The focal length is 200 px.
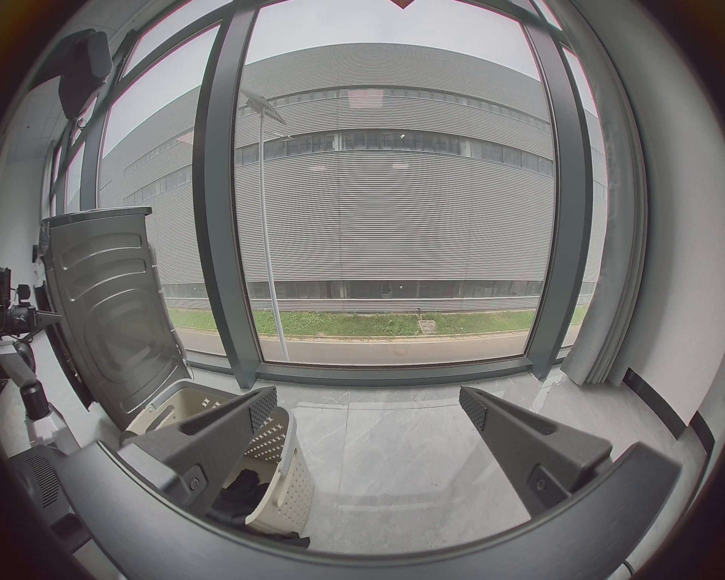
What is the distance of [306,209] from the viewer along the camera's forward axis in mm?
683

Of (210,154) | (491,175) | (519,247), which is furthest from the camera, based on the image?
(519,247)

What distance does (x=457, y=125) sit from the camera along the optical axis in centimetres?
55.7

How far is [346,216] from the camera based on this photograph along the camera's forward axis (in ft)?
2.263

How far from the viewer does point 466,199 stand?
654 mm

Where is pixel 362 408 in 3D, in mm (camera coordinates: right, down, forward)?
(-2, 487, 734)

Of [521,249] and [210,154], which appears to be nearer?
[210,154]

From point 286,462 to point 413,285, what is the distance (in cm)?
69.1

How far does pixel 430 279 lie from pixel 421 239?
165 millimetres

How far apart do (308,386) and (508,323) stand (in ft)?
3.332

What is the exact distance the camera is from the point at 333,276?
2.513ft

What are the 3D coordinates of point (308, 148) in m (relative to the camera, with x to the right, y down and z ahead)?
(-0.197, -0.512, 0.606)

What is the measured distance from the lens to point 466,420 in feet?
2.053

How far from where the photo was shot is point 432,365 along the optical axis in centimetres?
89.4

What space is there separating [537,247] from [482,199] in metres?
0.367

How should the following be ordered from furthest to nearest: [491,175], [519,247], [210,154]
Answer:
1. [519,247]
2. [491,175]
3. [210,154]

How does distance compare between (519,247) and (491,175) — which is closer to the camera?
(491,175)

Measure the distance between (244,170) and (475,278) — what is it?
3.420ft

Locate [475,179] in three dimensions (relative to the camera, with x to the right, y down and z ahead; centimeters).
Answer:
(43.3, -42.1, 62.8)

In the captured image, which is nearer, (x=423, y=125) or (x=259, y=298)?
(x=423, y=125)

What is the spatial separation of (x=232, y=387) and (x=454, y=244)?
3.911 ft

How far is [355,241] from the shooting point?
0.720m

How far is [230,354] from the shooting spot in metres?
0.727
